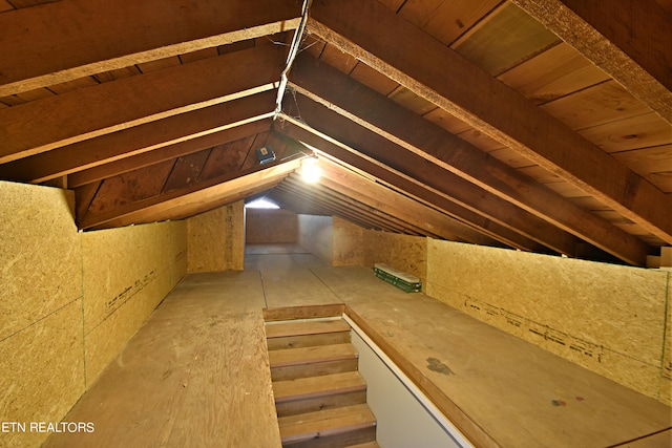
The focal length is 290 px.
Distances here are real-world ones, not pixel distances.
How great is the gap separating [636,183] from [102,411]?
10.5 ft

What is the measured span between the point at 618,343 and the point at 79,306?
3.75 m

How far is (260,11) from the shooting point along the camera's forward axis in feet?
2.68

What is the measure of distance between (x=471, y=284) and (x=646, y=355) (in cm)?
156

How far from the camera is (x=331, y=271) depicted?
18.9 ft

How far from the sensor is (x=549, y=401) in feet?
6.36

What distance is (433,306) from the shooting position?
374 cm

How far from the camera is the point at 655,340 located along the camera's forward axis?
191 centimetres

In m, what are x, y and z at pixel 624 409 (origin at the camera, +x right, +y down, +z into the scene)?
(1.86, 1.20, 1.85)

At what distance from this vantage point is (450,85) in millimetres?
987

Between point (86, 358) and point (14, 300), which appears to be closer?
point (14, 300)

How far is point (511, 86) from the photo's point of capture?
3.50ft

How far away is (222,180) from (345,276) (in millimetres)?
3646

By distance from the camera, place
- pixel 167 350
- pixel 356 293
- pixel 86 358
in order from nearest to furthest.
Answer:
pixel 86 358 → pixel 167 350 → pixel 356 293

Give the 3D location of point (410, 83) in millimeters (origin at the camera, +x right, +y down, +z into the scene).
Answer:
(255, -485, 988)

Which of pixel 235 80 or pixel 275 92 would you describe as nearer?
pixel 235 80

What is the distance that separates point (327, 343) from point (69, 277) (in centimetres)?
265

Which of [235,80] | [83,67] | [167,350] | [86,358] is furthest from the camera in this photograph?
[167,350]

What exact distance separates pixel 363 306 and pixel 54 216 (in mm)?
3054

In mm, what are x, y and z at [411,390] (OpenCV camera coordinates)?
(628, 1397, 2398)

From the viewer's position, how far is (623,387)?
2.10m

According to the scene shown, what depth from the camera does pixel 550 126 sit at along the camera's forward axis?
1.13 meters

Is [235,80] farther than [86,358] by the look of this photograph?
No
